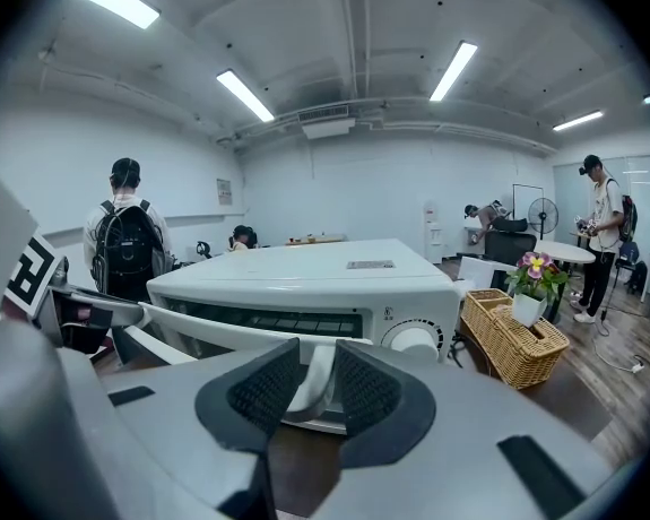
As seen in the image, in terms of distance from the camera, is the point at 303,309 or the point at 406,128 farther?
the point at 406,128

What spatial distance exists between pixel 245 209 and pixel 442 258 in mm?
4682

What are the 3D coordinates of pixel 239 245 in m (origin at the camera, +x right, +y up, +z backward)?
(-1.145, 0.188, -2.124)

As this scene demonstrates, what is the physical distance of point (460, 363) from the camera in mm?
291

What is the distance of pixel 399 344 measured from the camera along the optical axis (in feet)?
0.39

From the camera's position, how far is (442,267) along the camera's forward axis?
116.82 inches

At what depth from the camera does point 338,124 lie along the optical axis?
2.62 m

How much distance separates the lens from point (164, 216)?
1.89 metres

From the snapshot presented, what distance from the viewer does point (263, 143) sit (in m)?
3.42

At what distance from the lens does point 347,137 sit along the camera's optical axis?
309.4 cm

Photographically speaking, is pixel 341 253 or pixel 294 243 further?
pixel 294 243

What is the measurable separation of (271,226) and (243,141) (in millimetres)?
2060

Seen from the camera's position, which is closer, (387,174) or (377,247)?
(377,247)

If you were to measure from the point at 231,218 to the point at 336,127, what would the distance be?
9.372ft

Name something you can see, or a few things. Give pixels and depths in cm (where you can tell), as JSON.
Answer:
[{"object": "woven wicker basket", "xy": [511, 345]}, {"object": "round white dial", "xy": [415, 338], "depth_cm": 11.4}]

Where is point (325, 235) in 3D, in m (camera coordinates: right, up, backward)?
(0.001, 0.448, -3.113)

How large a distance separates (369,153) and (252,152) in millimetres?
2680

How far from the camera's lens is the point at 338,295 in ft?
0.43
